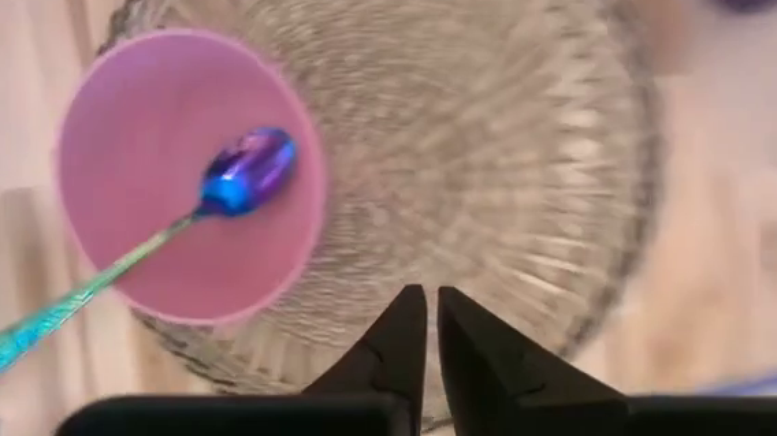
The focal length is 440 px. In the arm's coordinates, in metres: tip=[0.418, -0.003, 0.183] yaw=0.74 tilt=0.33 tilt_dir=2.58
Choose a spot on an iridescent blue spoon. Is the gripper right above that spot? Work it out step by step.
Iridescent blue spoon: pixel (246, 172)
Going straight down, the gripper lands at: (432, 248)
Gap right in the picture: about -0.109 m
Gap up in the picture: about 0.045 m
Picture right, in the arm's axes = (cos(yaw), sin(yaw)) = (cos(0.74), sin(0.74)) = (0.738, 0.674)
Picture up, in the arm's axes = (-sin(yaw), cos(yaw)) = (-0.674, 0.738)
Move = gap right * picture right + gap up * picture up = -0.109 * (0.738, 0.674) + 0.045 * (-0.674, 0.738) = (-0.111, -0.040) m
Target = tip + move = (0.418, -0.003) + (-0.111, -0.040) = (0.307, -0.043) m
Distance to move = sqrt((-0.111)^2 + (-0.040)^2) = 0.118 m
Lined up (within 0.02 m)? 0.118 >= 0.02, so no
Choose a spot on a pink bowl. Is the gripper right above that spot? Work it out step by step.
Pink bowl: pixel (179, 89)
Going straight down, the gripper lands at: (432, 248)
Gap right in the picture: about -0.145 m
Gap up in the picture: about 0.093 m
Picture right, in the arm's axes = (cos(yaw), sin(yaw)) = (cos(0.74), sin(0.74)) = (0.738, 0.674)
Picture up, in the arm's axes = (-sin(yaw), cos(yaw)) = (-0.674, 0.738)
Move = gap right * picture right + gap up * picture up = -0.145 * (0.738, 0.674) + 0.093 * (-0.674, 0.738) = (-0.170, -0.029) m
Target = tip + move = (0.418, -0.003) + (-0.170, -0.029) = (0.248, -0.032) m
Distance to move = sqrt((-0.170)^2 + (-0.029)^2) = 0.172 m
Lined up (within 0.02 m)? 0.172 >= 0.02, so no
